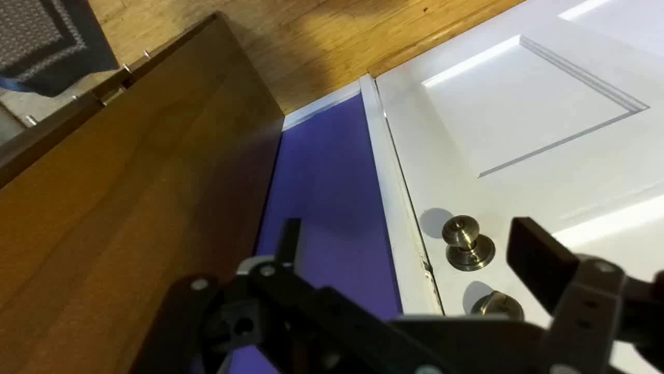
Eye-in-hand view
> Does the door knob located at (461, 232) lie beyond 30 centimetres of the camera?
yes
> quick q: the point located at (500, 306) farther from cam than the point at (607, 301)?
yes
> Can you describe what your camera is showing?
A white panelled door with brass-coloured metal hardware stands beside a purple wall and a brown wooden piece of furniture, with a wooden floor beyond and dark gripper parts in the foreground.
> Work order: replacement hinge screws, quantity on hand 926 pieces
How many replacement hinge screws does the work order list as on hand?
The work order lists 926 pieces on hand.
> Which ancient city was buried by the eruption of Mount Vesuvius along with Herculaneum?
Pompeii
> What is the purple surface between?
The purple surface is between a brown wooden piece of furniture and the white frame of a door.
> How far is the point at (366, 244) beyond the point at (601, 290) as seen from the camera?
57.5 centimetres
